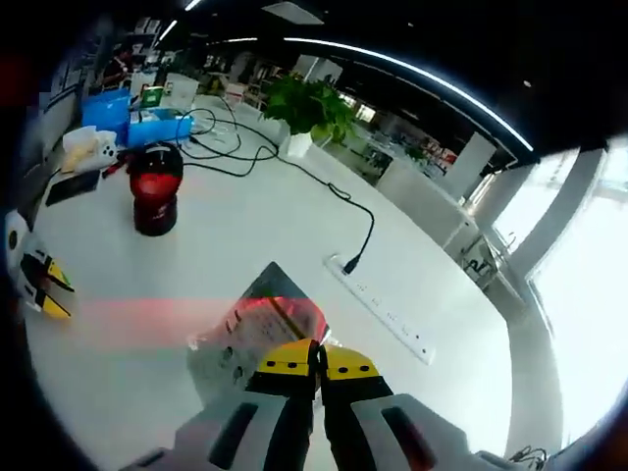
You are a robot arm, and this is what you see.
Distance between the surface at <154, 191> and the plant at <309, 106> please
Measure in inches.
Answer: 21 in or so.
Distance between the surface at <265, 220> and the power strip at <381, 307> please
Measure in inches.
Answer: 11 in or so.
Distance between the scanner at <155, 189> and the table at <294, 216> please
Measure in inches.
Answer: 12 in or so.
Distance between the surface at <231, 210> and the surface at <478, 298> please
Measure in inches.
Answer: 34 in or so.
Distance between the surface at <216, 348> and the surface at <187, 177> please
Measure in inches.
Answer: 15 in or so.
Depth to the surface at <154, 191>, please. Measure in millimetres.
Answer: I'd say 211 mm.
